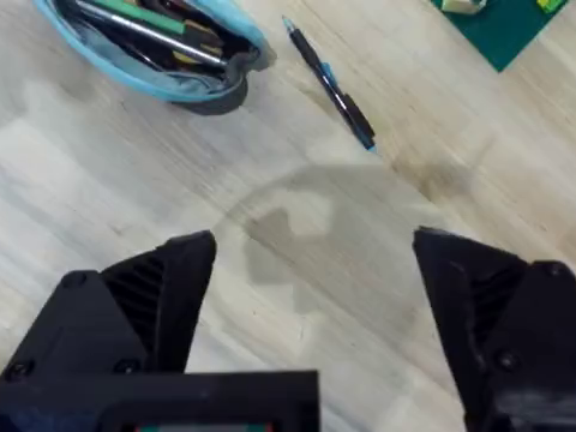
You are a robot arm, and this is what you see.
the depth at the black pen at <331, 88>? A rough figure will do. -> 0.40 metres.
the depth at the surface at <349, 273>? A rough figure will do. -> 0.43 metres.
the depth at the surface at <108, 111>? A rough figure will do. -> 0.41 metres.
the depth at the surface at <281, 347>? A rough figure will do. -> 0.44 metres.
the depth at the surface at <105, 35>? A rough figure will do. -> 0.36 metres.
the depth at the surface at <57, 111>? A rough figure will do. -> 0.41 metres.
